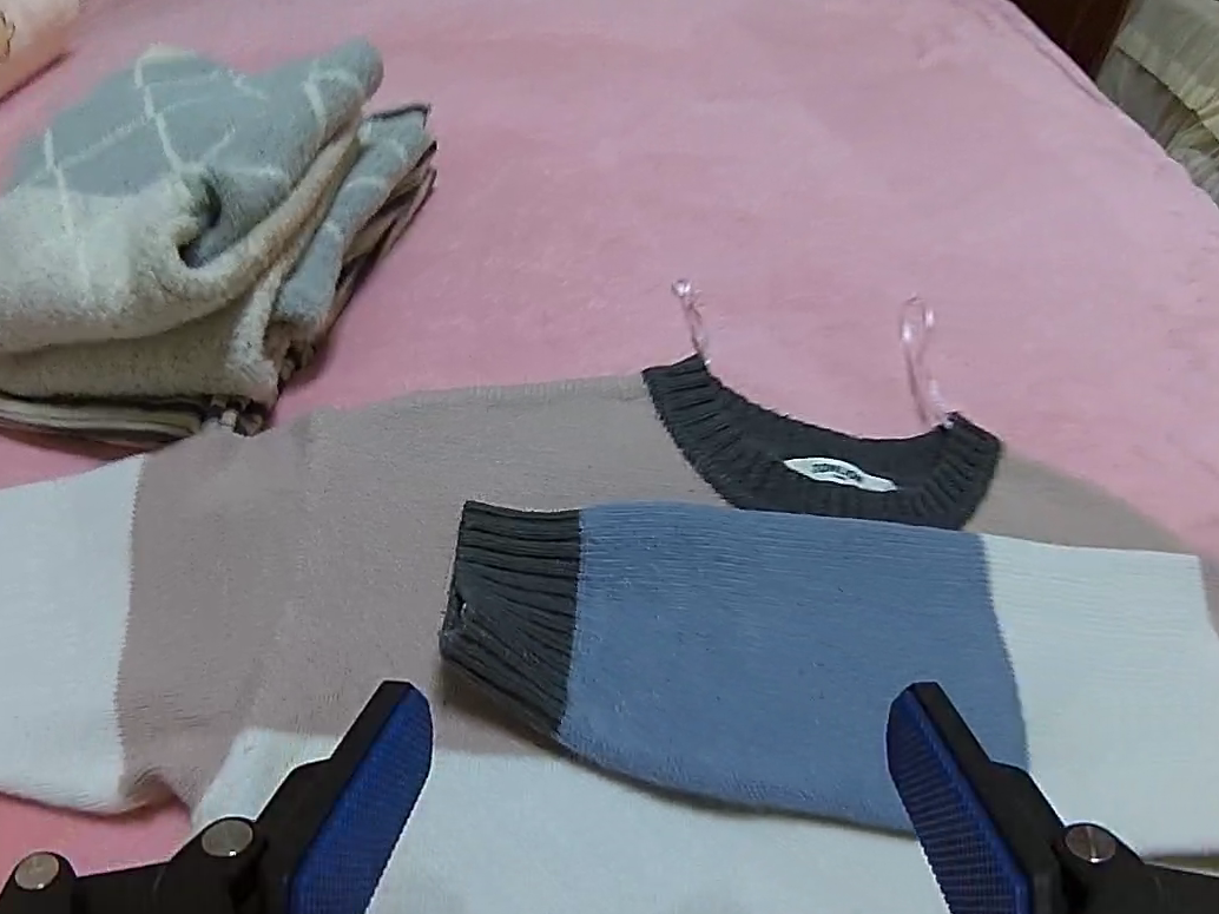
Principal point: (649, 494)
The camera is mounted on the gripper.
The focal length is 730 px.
**Give the position of the dark grey ribbed cuff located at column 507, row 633 in the camera frame (x right, y up, z backward), in inches.**
-1.9, -1.7, -9.3

